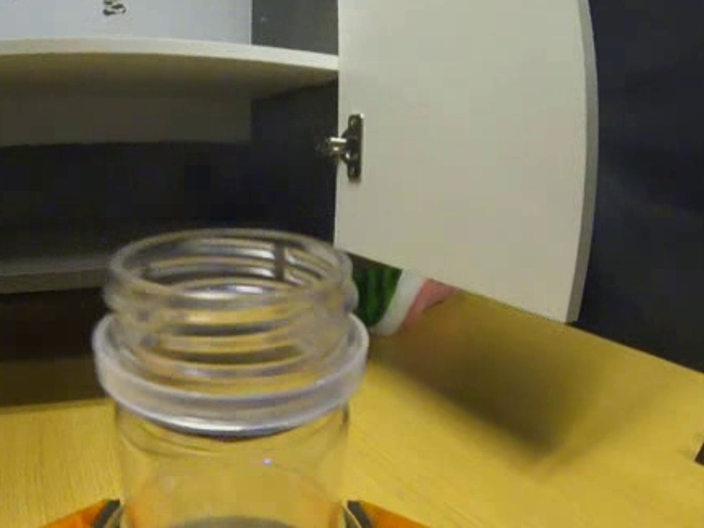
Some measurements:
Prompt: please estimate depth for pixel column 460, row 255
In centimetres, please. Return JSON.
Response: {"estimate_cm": 33.2}

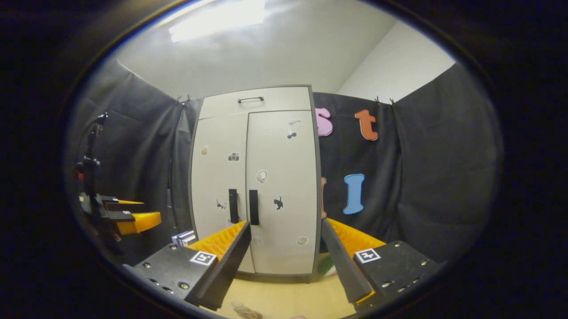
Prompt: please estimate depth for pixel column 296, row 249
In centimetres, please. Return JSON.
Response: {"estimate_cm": 43.5}

